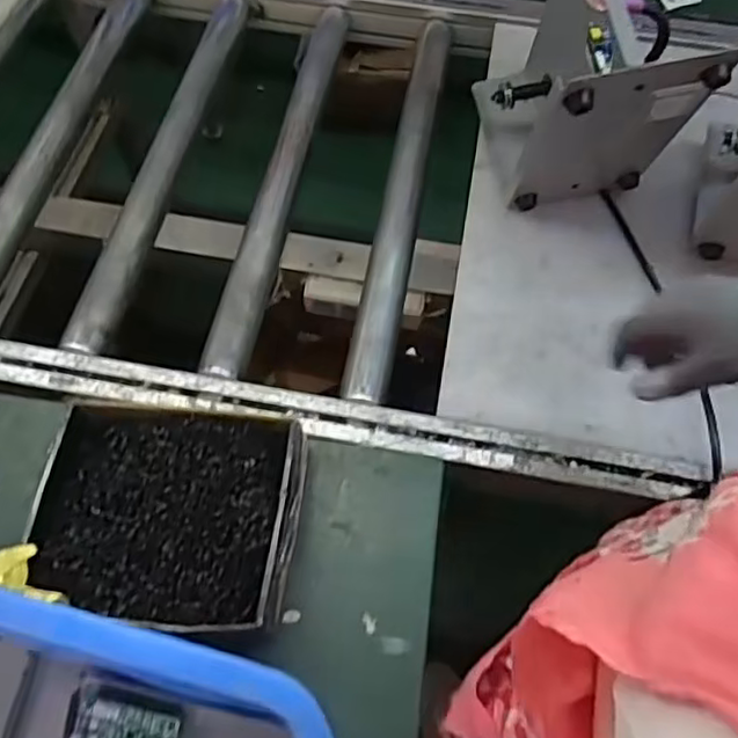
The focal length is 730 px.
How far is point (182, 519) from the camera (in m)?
0.587
